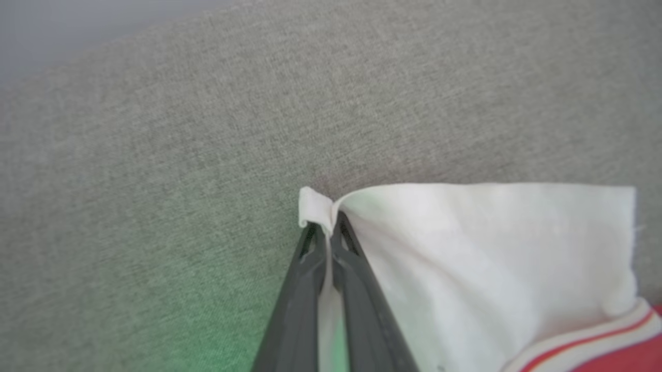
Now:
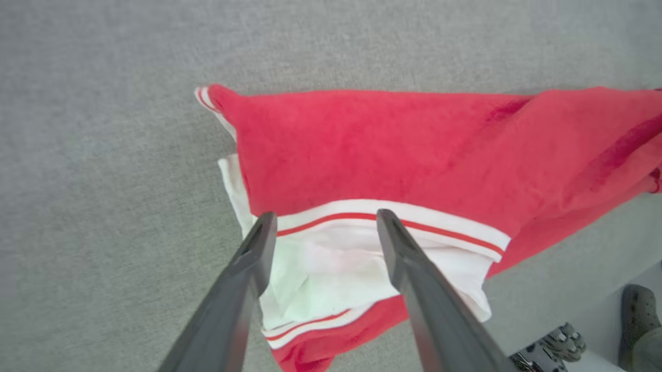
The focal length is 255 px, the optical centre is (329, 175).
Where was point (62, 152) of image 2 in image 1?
out of view
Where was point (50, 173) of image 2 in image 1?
out of view
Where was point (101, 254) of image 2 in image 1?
out of view
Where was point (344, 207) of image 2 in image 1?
out of view
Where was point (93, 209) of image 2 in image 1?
out of view
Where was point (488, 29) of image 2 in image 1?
out of view
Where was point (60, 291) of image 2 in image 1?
out of view
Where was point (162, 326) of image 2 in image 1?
out of view
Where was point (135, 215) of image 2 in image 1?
out of view
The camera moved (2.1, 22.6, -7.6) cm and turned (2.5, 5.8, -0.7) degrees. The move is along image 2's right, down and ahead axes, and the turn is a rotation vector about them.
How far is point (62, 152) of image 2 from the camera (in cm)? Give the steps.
Same point in image 1: out of view, so can't triangulate
Depth ≈ 13.7 cm
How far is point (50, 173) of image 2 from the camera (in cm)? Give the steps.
Same point in image 1: out of view, so can't triangulate
Depth ≈ 13.5 cm
